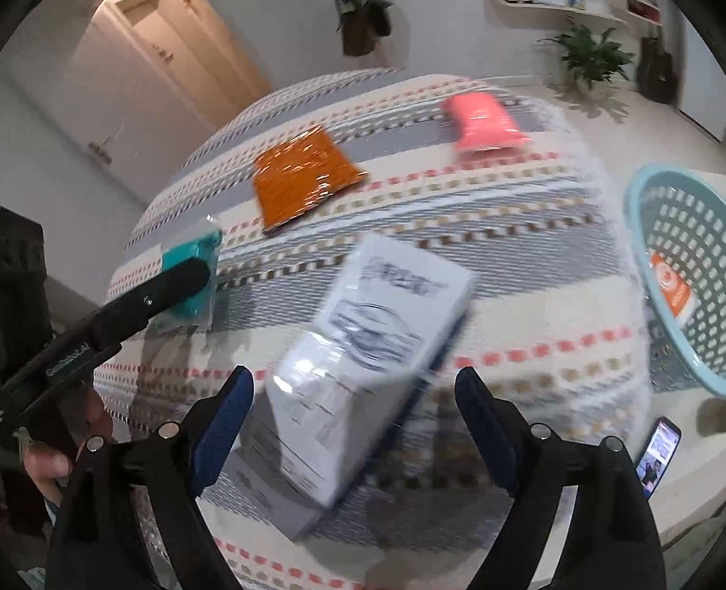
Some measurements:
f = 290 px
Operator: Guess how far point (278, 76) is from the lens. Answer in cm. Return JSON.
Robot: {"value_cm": 136.2}
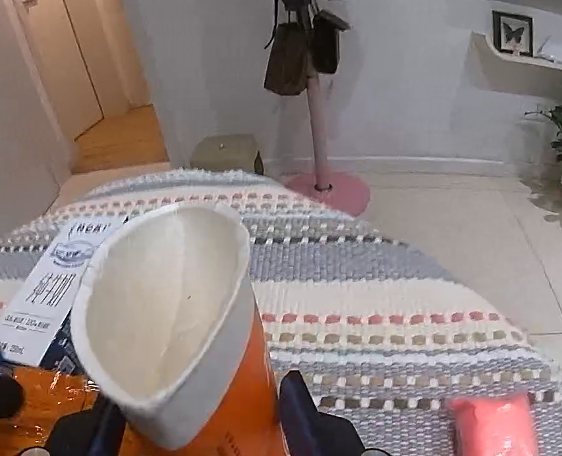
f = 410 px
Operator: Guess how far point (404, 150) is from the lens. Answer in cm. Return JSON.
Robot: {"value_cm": 175.2}
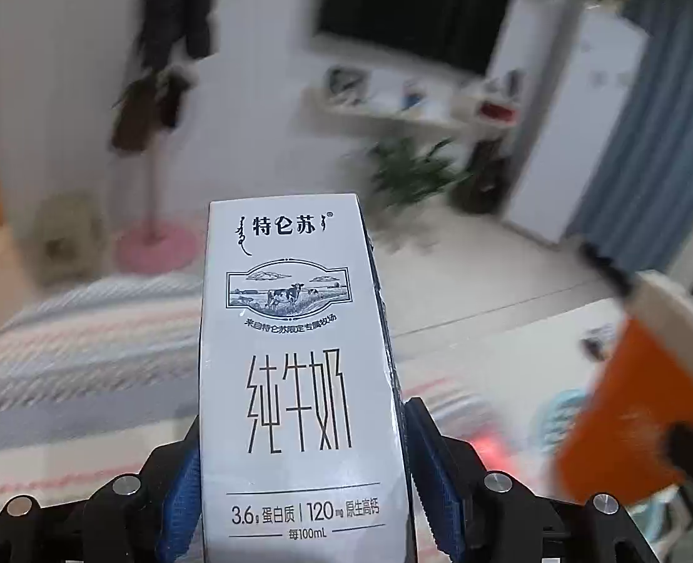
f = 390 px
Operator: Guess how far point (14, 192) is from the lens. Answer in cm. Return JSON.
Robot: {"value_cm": 115.8}
